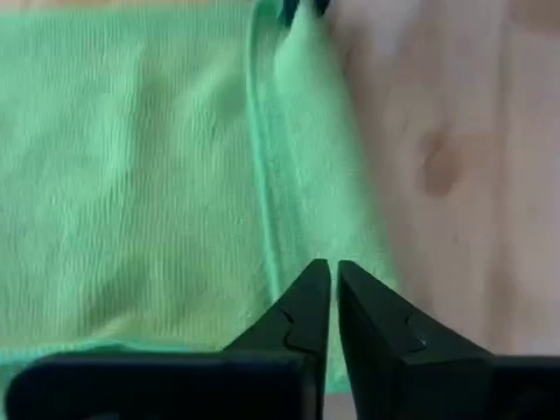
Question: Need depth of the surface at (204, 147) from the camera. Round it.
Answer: 18cm

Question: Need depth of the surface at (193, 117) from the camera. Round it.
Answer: 19cm

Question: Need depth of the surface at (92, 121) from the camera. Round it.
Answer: 19cm

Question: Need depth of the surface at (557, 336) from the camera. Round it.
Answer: 14cm

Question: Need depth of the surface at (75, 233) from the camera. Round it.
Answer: 17cm

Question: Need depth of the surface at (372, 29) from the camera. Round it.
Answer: 21cm

